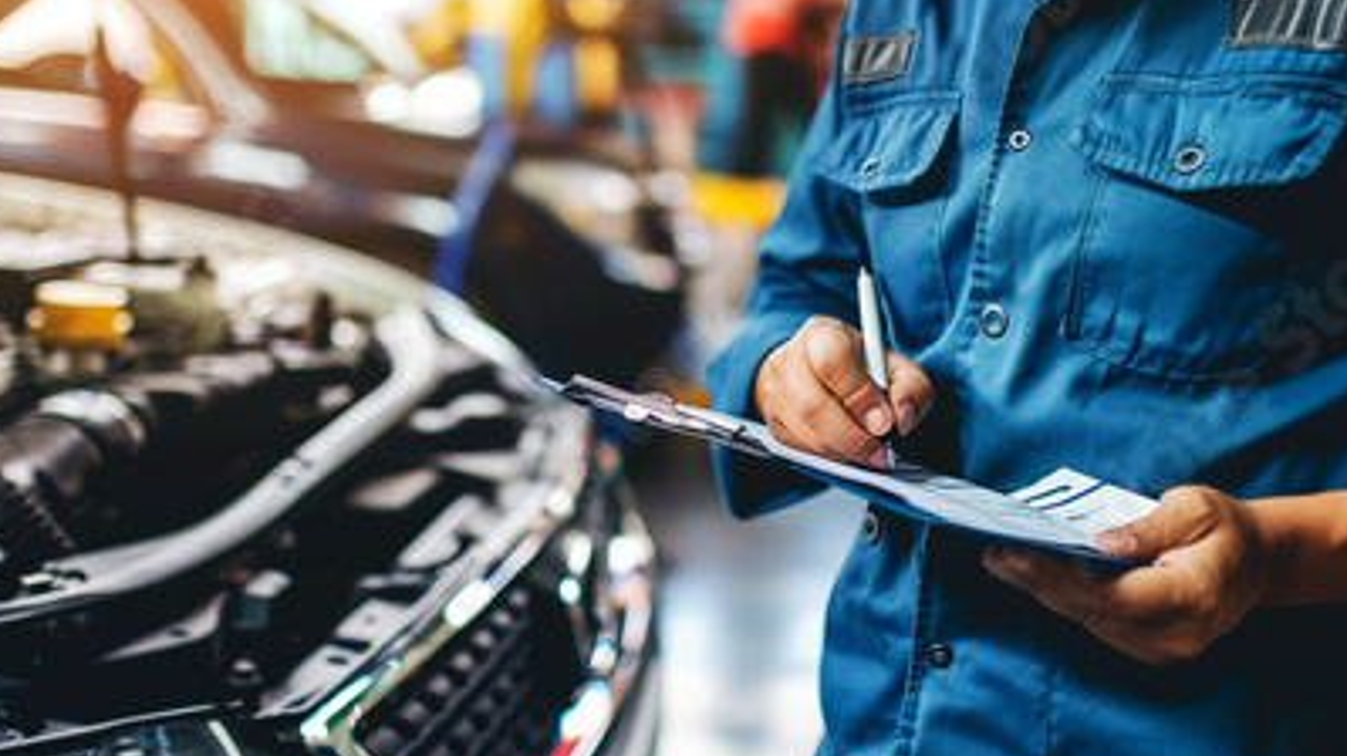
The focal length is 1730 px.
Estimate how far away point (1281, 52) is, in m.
0.817
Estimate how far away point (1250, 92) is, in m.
0.825
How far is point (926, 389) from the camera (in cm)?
89.0
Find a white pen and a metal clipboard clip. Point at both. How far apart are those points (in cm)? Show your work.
White pen: pixel (876, 345), depth: about 90.1 cm
Metal clipboard clip: pixel (656, 413), depth: about 85.8 cm
Offset across the image: about 12.1 cm
Depth offset = 90.1 - 85.8 = 4.3 cm
Total distance = sqrt(offset across the image^2 + depth offset^2) = sqrt(12.1^2 + 4.3^2) = 12.8 cm
